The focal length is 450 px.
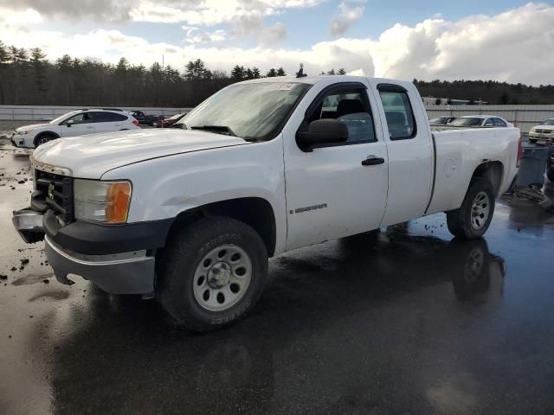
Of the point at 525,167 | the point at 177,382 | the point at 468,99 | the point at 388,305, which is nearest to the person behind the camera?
the point at 177,382

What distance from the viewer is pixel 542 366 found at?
10.6ft

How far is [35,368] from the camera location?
3070mm

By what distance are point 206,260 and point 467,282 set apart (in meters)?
2.99

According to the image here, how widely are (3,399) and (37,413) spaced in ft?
0.99

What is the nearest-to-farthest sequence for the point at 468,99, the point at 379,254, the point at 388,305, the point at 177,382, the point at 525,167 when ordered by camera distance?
the point at 177,382 → the point at 388,305 → the point at 379,254 → the point at 525,167 → the point at 468,99

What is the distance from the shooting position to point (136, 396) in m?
2.80

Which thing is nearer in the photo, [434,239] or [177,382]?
[177,382]

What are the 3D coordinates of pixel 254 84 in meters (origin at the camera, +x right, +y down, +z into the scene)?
(-0.24, -1.31, 4.82)

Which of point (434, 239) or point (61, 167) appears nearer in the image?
point (61, 167)

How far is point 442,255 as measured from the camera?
18.9 ft

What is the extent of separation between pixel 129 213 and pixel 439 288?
10.7 feet

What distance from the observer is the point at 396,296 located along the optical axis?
4.46m

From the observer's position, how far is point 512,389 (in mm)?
2957

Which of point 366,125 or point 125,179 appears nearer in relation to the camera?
point 125,179

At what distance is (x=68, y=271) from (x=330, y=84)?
2.81 metres

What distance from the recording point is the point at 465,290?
15.2 feet

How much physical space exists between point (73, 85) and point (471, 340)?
8628cm

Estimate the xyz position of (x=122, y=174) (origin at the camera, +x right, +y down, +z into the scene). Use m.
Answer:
(-1.03, -0.22, 3.02)

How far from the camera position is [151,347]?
3.38 metres

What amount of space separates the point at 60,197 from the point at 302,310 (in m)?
2.22

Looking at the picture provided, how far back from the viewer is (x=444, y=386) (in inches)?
116

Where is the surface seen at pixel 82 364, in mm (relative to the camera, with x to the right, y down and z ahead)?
(-1346, 1088, 3135)
